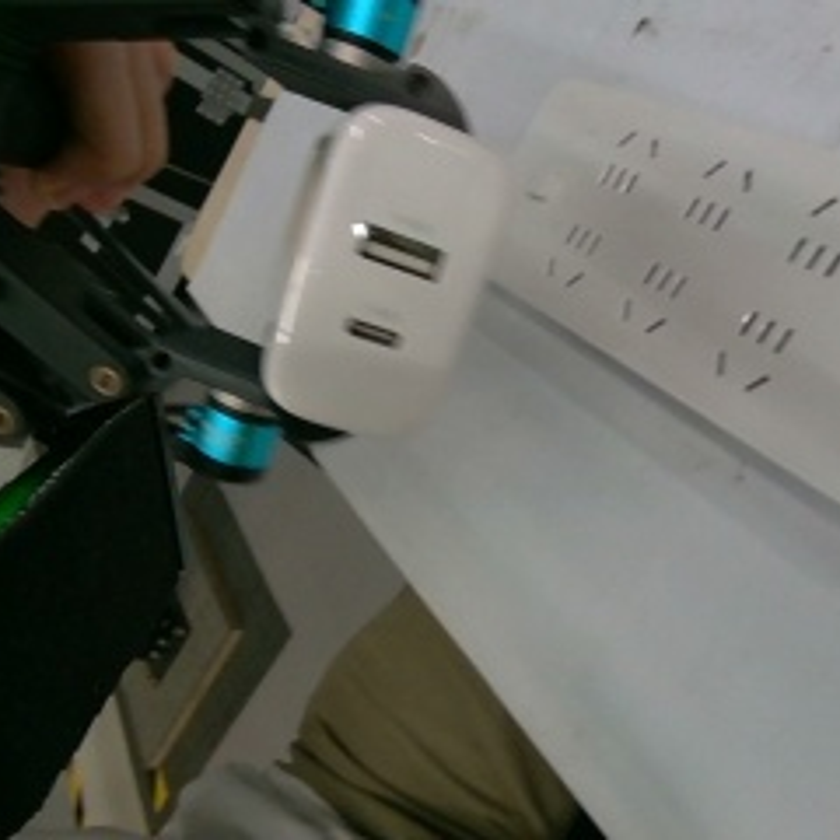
[request] Sweeping your eyes across this photo in one direction, from which side, right or left, should you start so that the white power strip at (799,281) is seen before the white plug-in charger block at (404,211)?
1) right
2) left
[reply] 1
[request] If the white plug-in charger block at (404,211) is nudged a bit to the left in the camera view, does the horizontal gap between it and the white power strip at (799,281) shrink?
1) yes
2) no
[reply] 2
[request] Towing the white power strip at (799,281) and the white plug-in charger block at (404,211) away from the lens together, is the white power strip at (799,281) the trailing one?
1) yes
2) no
[reply] 2
[request] Would the camera flash's light be stronger by the time it reached the white power strip at (799,281) than at the white plug-in charger block at (404,211)?
1) yes
2) no
[reply] 2
